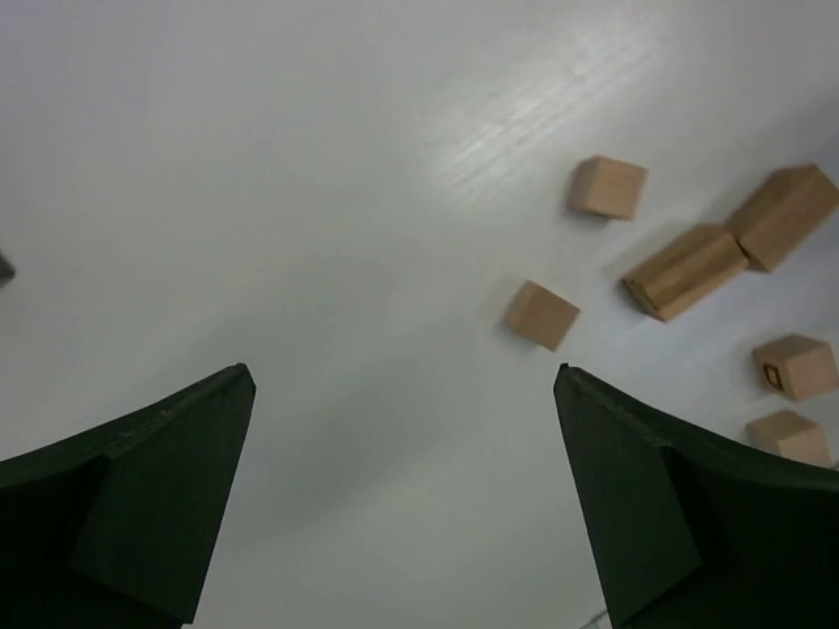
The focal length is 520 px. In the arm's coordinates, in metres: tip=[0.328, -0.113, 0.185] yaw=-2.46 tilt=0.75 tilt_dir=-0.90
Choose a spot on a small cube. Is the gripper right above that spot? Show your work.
Small cube: pixel (607, 186)
Spot straight below the gripper: (411, 311)
Offset right in the picture ≈ 0.112 m
Offset up in the picture ≈ 0.073 m
Picture right, in the arm's axes = (cos(yaw), sin(yaw)) = (cos(-2.46), sin(-2.46)) = (-0.777, -0.630)
Picture up, in the arm's axes = (-sin(yaw), cos(yaw)) = (0.630, -0.777)
Move = offset right · picture right + offset up · picture up = 0.112 · (-0.777, -0.630) + 0.073 · (0.630, -0.777) = (-0.041, -0.127) m
New position = tip + move = (0.328, -0.113) + (-0.041, -0.127) = (0.287, -0.240) m
Distance to move = √((-0.041)² + (-0.127)²) = 0.133 m
Lined up (within 0.02 m)? 0.133 ≥ 0.02, so no
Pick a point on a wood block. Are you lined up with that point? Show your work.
Wood block: pixel (703, 258)
Spot straight below the gripper: (411, 311)
Offset right in the picture ≈ 0.170 m
Offset up in the picture ≈ 0.032 m
Picture right, in the arm's axes = (cos(yaw), sin(yaw)) = (cos(-2.46), sin(-2.46)) = (-0.777, -0.630)
Picture up, in the arm's axes = (-sin(yaw), cos(yaw)) = (0.630, -0.777)
Move = offset right · picture right + offset up · picture up = 0.170 · (-0.777, -0.630) + 0.032 · (0.630, -0.777) = (-0.112, -0.132) m
New position = tip + move = (0.328, -0.113) + (-0.112, -0.132) = (0.216, -0.245) m
Distance to move = √((-0.112)² + (-0.132)²) = 0.173 m
Lined up (within 0.02 m)? 0.173 ≥ 0.02, so no
